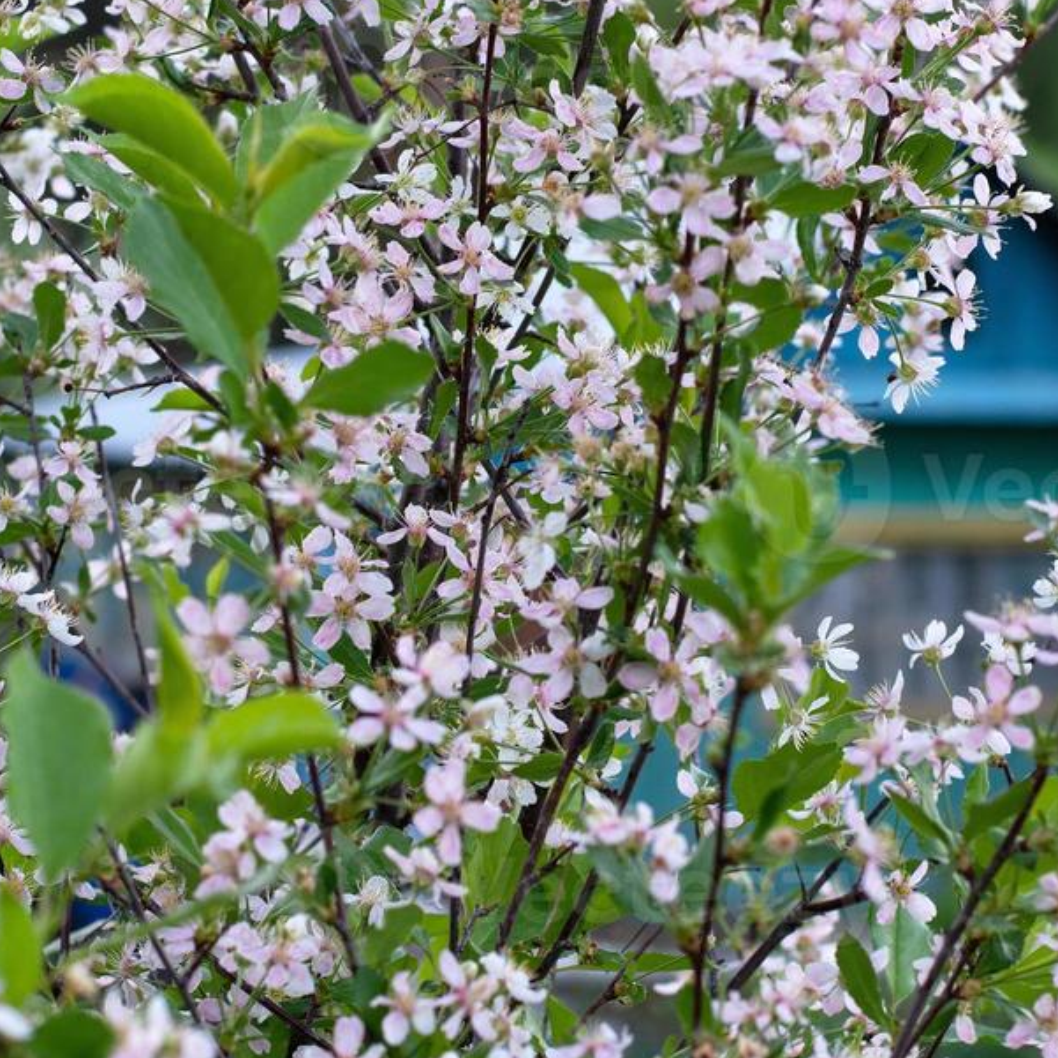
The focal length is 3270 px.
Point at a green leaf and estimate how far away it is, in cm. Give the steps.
Location: (57, 764)
Endpoints: (37, 659), (69, 877)
Size in the image = √((69 - 37)² + (877 - 659)²) = 220 px
Real size ≈ 5.0 cm
Distance from the camera = focal length × real size / size in the image = 3270 × 5.0 / 220 = 74.3 cm
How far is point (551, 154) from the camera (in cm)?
81.1
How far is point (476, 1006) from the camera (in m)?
0.783
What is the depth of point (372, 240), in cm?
82.2
